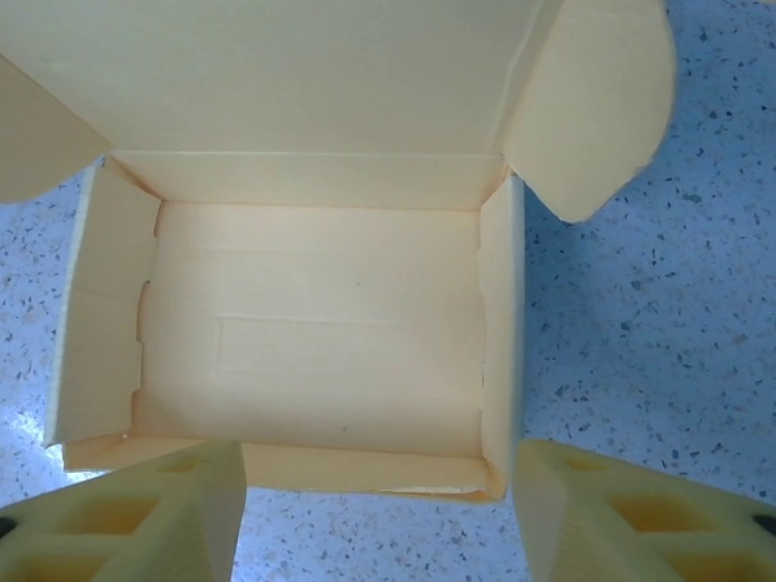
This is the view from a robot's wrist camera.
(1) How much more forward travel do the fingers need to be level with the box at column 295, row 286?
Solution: 11.9 centimetres
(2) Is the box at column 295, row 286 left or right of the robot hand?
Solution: left
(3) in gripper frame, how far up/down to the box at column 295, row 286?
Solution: down: 2.5 centimetres
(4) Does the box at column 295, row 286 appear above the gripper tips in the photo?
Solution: yes
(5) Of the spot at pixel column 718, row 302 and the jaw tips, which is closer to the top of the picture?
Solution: the spot at pixel column 718, row 302
